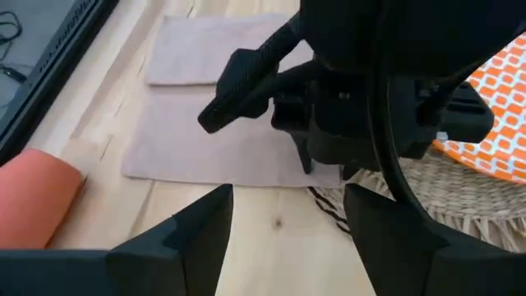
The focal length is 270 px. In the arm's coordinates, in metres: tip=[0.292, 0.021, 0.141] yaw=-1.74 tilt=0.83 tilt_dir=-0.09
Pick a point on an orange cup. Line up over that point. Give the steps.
Orange cup: pixel (41, 182)
Going straight down, the gripper lands at: (291, 247)
Offset right in the image ≈ -0.227 m
Offset up in the image ≈ 0.053 m
Image right, in the arm's axes = (cos(yaw), sin(yaw)) = (cos(-1.74), sin(-1.74)) = (-0.168, -0.986)
Image up, in the arm's axes = (-sin(yaw), cos(yaw)) = (0.986, -0.168)
Move = offset right × image right + offset up × image up = -0.227 × (-0.168, -0.986) + 0.053 × (0.986, -0.168) = (0.090, 0.215) m
Goal = tip + move = (0.292, 0.021) + (0.090, 0.215) = (0.382, 0.236) m
Length of the move = √(0.090² + 0.215²) = 0.233 m
Lined up before moving (within 0.02 m)? 0.233 ≥ 0.02, so no
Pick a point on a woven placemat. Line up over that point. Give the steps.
Woven placemat: pixel (475, 202)
Going straight down, the gripper lands at: (291, 247)
Offset right in the image ≈ 0.169 m
Offset up in the image ≈ 0.034 m
Image right, in the arm's axes = (cos(yaw), sin(yaw)) = (cos(-1.74), sin(-1.74)) = (-0.168, -0.986)
Image up, in the arm's axes = (-sin(yaw), cos(yaw)) = (0.986, -0.168)
Move = offset right × image right + offset up × image up = 0.169 × (-0.168, -0.986) + 0.034 × (0.986, -0.168) = (0.005, -0.172) m
Goal = tip + move = (0.292, 0.021) + (0.005, -0.172) = (0.297, -0.151) m
Length of the move = √(0.005² + (-0.172)²) = 0.172 m
Lined up before moving (within 0.02 m)? 0.172 ≥ 0.02, so no
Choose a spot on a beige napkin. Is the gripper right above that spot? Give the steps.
Beige napkin: pixel (198, 42)
Going straight down, the gripper lands at: (291, 247)
Offset right in the image ≈ -0.115 m
Offset up in the image ≈ 0.269 m
Image right, in the arm's axes = (cos(yaw), sin(yaw)) = (cos(-1.74), sin(-1.74)) = (-0.168, -0.986)
Image up, in the arm's axes = (-sin(yaw), cos(yaw)) = (0.986, -0.168)
Move = offset right × image right + offset up × image up = -0.115 × (-0.168, -0.986) + 0.269 × (0.986, -0.168) = (0.285, 0.068) m
Goal = tip + move = (0.292, 0.021) + (0.285, 0.068) = (0.577, 0.089) m
Length of the move = √(0.285² + 0.068²) = 0.293 m
Lined up (within 0.02 m)? 0.293 ≥ 0.02, so no
